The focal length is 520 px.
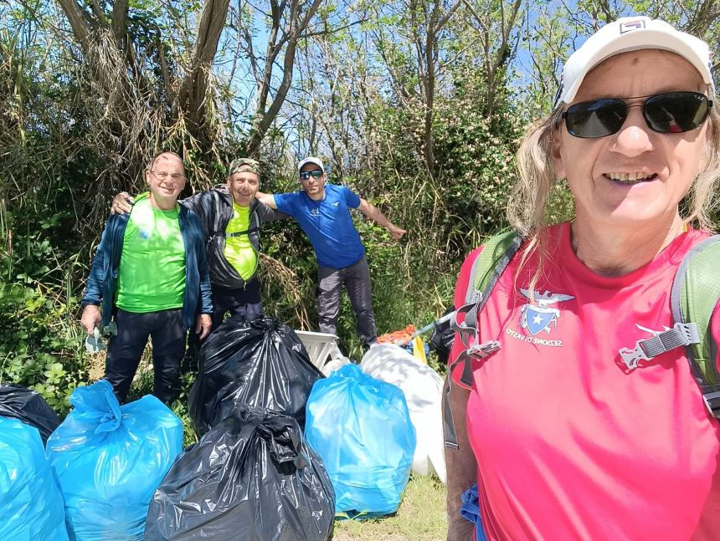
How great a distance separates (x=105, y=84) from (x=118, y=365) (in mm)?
2345

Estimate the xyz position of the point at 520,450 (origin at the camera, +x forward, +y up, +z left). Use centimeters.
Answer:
(89, -31, -27)

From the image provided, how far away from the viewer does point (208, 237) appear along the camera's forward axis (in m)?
3.86

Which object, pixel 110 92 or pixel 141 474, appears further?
pixel 110 92

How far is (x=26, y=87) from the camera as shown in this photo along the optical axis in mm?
4203

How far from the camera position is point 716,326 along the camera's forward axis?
76 centimetres

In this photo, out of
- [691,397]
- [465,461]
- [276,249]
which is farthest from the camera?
[276,249]

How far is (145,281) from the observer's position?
130 inches

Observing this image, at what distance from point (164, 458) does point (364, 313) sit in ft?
8.50

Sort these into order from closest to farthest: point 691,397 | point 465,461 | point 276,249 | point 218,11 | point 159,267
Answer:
point 691,397, point 465,461, point 159,267, point 218,11, point 276,249

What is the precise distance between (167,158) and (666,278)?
125 inches

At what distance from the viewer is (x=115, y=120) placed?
439 cm

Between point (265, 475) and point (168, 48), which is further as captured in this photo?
point (168, 48)

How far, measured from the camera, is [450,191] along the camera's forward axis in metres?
6.00

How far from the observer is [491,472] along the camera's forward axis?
95 centimetres

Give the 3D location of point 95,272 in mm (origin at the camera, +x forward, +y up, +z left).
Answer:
(3305, -11, 1668)

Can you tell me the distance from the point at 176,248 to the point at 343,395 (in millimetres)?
1461

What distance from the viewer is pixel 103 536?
2.26 metres

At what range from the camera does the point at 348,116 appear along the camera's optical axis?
19.2ft

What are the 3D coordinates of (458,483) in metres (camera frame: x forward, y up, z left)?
(1.17, -0.48, -0.22)

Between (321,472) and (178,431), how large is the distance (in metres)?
0.73

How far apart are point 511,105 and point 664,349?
6.08 m

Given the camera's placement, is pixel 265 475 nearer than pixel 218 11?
Yes
